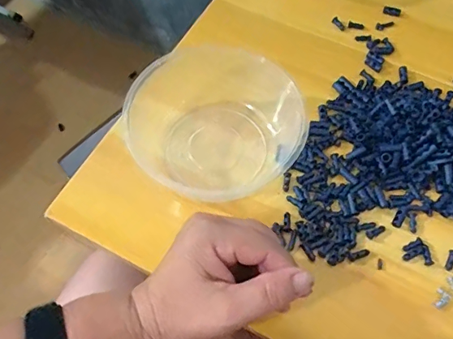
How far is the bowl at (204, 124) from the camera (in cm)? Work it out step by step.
Endpoints: (123, 120), (309, 120)
True size ≈ 16.2 cm
Size in pixels = 309 - 123 = 186 px
Focal length ≈ 450 px
Distance from the camera = focal length × true size / size in pixels = 450 × 16.2 / 186 = 39.2 cm
